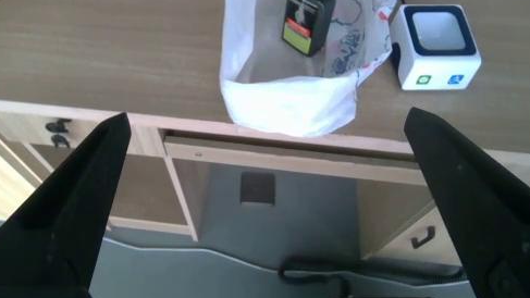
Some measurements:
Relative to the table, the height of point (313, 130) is 2.7 centimeters.
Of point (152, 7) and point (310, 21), point (310, 21) is higher.
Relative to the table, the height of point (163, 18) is 0.0 centimeters.
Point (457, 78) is 2.6 centimeters above the table.
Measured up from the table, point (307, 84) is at 9.9 centimeters.
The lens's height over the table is 39.4 centimeters.
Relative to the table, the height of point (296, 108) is 6.9 centimeters.
